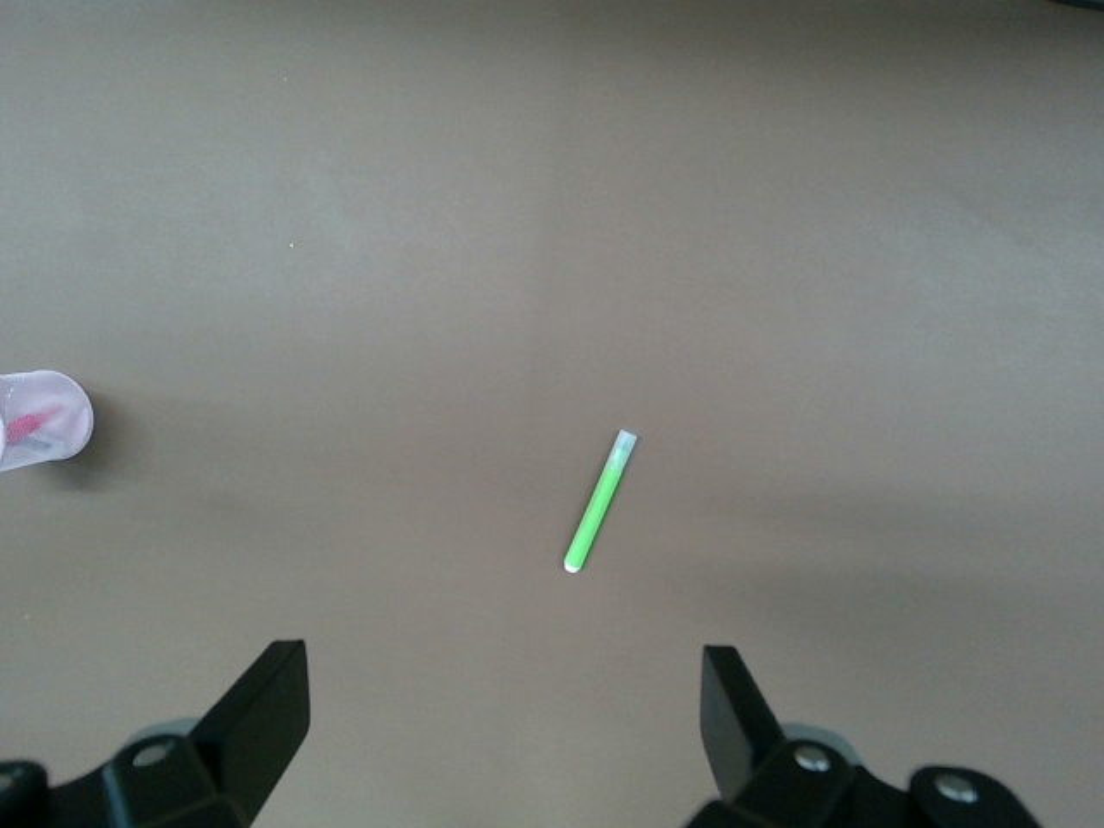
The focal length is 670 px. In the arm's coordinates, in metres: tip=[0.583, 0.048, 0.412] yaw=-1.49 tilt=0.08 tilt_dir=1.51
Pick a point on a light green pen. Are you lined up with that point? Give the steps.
Light green pen: pixel (623, 447)
Spot straight below the gripper: (575, 434)
Gap right in the picture ≈ 0.040 m
Gap up in the picture ≈ -0.010 m
Picture right, in the arm's axes = (cos(yaw), sin(yaw)) = (cos(-1.49), sin(-1.49)) = (0.081, -0.997)
Picture up, in the arm's axes = (-sin(yaw), cos(yaw)) = (0.997, 0.081)
Move = gap right · picture right + gap up · picture up = 0.040 · (0.081, -0.997) + (-0.010) · (0.997, 0.081) = (-0.007, -0.041) m
Goal = tip + move = (0.583, 0.048) + (-0.007, -0.041) = (0.576, 0.007) m
Length of the move = √((-0.007)² + (-0.041)²) = 0.042 m
Lined up (within 0.02 m)? 0.042 ≥ 0.02, so no
